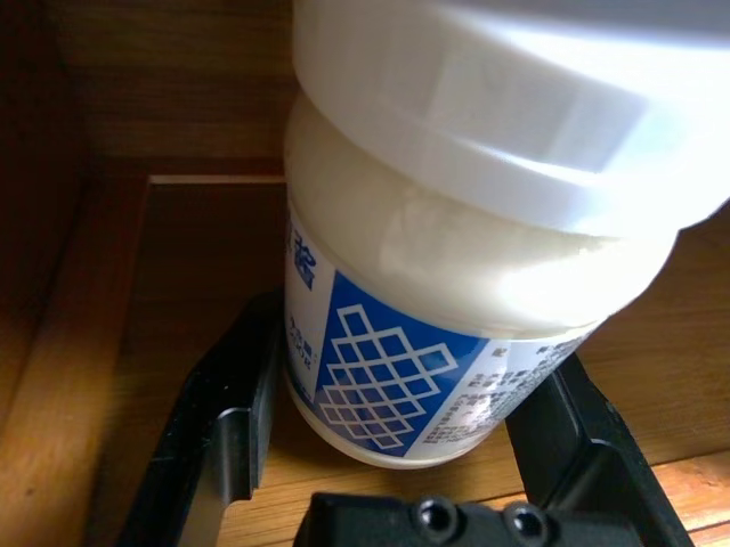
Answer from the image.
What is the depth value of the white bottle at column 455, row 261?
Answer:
about 53 millimetres
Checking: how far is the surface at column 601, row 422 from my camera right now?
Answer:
about 72 millimetres
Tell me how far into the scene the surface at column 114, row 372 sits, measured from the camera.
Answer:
about 115 millimetres
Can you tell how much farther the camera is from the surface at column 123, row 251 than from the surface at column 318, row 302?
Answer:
about 77 millimetres
